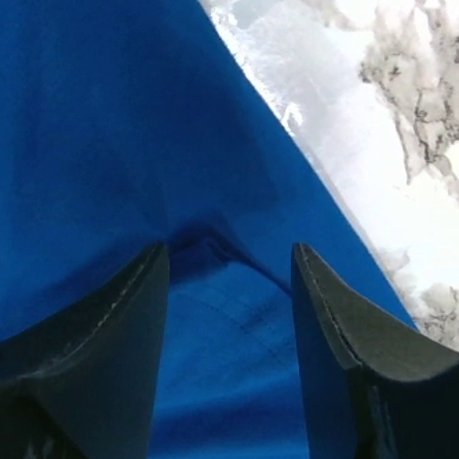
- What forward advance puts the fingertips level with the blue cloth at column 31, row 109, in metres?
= 0.020
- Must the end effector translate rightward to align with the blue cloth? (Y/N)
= N
